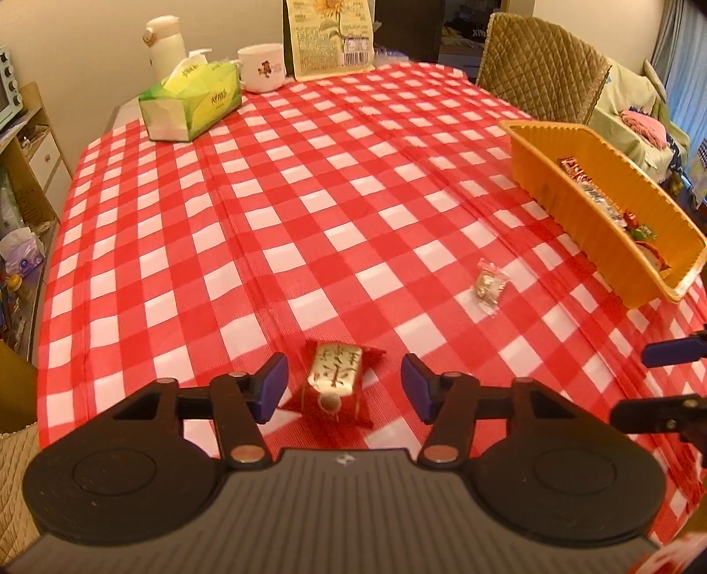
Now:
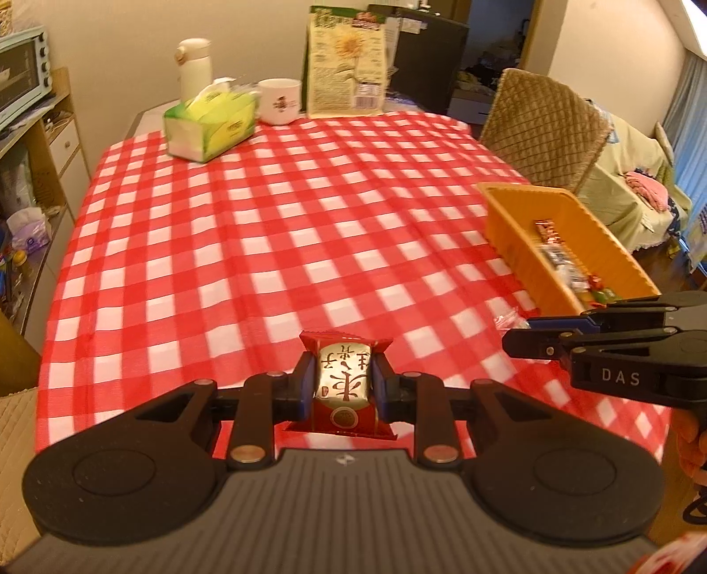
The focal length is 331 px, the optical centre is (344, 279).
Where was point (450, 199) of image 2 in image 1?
[467, 144]
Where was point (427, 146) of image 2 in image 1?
[429, 95]
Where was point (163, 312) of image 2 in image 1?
[164, 312]
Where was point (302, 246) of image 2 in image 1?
[316, 211]
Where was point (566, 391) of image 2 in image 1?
[628, 341]
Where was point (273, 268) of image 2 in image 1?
[287, 240]
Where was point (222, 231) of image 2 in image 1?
[220, 208]
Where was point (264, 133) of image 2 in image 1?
[251, 101]
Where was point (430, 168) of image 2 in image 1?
[438, 115]
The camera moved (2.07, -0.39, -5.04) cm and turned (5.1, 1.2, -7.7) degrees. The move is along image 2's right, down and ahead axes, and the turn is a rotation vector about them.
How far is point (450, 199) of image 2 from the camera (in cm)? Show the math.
Match in image 1: (467, 144)
Lens distortion: too large to triangulate
Estimated depth ≈ 47.3 cm
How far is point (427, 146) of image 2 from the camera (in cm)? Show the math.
Match in image 1: (429, 95)
Lens distortion: too large to triangulate
Estimated depth ≈ 60.9 cm
